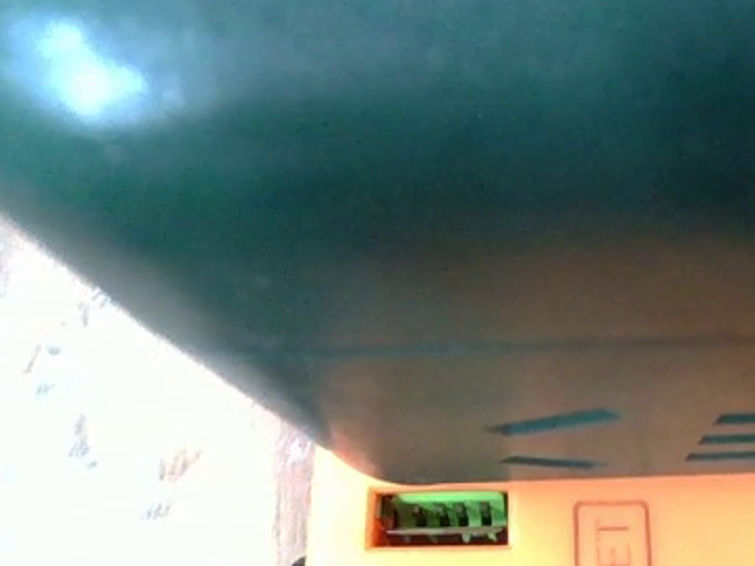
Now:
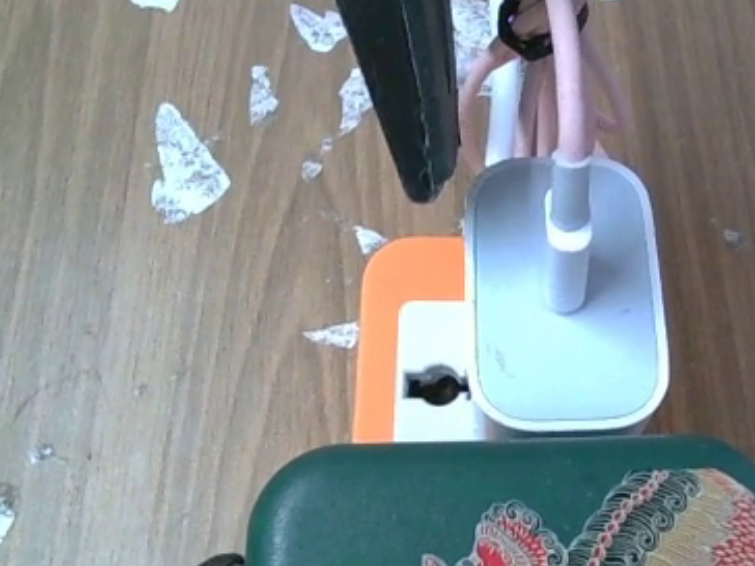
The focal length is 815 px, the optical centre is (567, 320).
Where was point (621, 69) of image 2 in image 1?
hidden
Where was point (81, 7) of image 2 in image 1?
out of view
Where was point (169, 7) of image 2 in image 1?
out of view
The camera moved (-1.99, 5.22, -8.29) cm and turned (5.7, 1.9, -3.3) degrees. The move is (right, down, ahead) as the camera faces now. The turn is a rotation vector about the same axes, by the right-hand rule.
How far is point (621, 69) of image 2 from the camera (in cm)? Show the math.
In image 1: hidden, so can't triangulate
Depth by eye ≈ 21.8 cm
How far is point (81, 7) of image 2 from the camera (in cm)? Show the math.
In image 1: out of view, so can't triangulate
Depth by eye ≈ 21.3 cm
